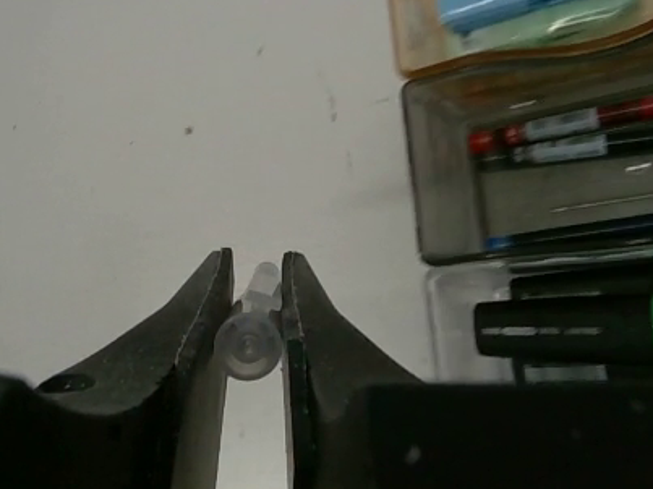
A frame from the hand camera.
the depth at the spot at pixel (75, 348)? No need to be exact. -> Its depth is about 46 centimeters.
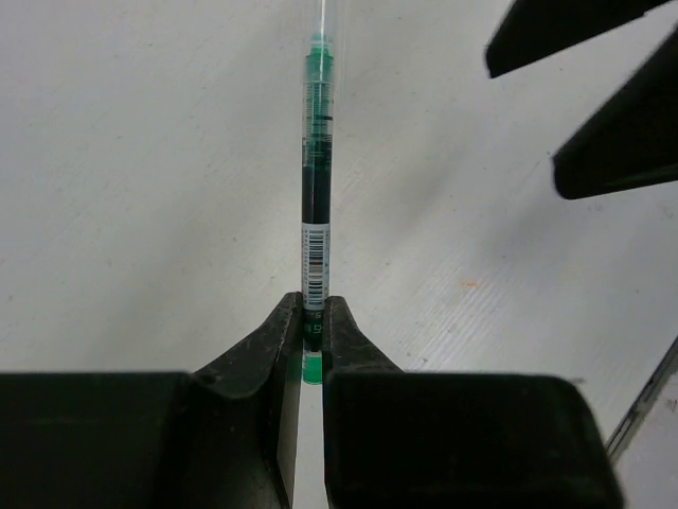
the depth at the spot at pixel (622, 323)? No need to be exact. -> Its depth is about 30 centimeters.
